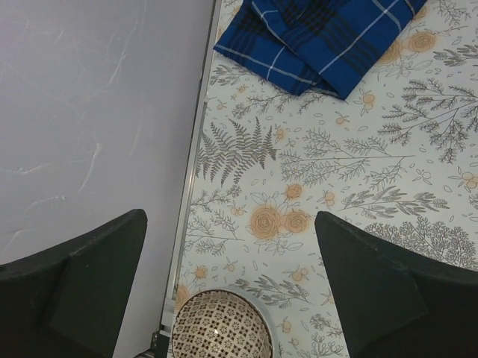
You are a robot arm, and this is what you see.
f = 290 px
Relative to the fingertips, the closer of the patterned bowl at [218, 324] and the blue plaid cloth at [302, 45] is the patterned bowl.
